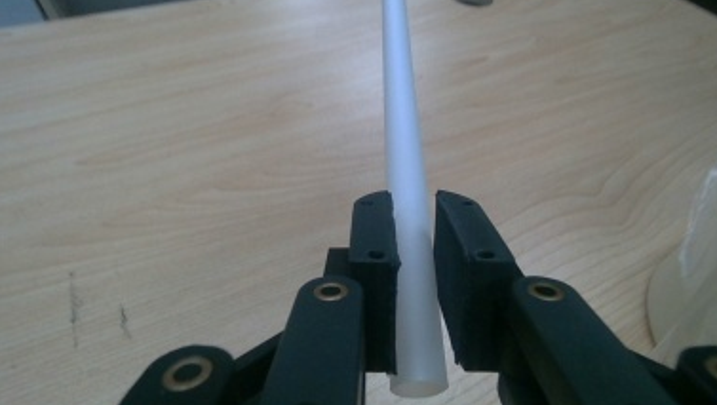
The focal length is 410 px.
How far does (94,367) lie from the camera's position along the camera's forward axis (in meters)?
0.188

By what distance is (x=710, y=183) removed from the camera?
0.638 ft

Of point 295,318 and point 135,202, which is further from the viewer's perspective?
point 135,202

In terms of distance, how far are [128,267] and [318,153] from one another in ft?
0.428

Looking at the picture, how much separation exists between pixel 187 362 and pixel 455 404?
0.162 meters

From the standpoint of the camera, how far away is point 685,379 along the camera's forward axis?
56 millimetres

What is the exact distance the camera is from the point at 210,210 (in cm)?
24.5

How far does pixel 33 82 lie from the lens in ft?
0.996

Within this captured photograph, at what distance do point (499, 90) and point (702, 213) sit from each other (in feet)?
0.607

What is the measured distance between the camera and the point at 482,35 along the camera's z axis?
1.278 ft

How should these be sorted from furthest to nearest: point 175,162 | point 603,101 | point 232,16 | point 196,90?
point 232,16
point 603,101
point 196,90
point 175,162

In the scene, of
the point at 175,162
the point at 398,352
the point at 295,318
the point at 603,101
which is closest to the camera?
the point at 295,318

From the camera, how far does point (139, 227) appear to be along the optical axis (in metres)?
0.234

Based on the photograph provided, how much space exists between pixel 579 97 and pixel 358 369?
1.161 feet

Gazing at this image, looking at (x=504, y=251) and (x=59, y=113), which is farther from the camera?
(x=59, y=113)

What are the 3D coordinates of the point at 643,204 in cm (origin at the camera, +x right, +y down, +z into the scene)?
(19.1, 0.1, 27.0)

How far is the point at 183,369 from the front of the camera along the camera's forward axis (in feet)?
0.192

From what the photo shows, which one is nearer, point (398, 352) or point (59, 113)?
point (398, 352)

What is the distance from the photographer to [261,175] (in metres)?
0.264

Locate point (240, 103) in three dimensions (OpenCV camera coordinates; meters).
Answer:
(-0.086, -0.072, 0.305)

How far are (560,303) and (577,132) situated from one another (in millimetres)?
287

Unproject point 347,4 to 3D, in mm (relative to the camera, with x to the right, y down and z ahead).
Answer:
(-11, -195, 407)

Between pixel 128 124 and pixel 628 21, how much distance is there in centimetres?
48.9
